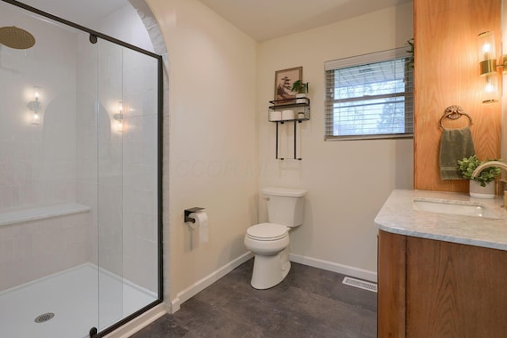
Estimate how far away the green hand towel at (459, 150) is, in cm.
186.3
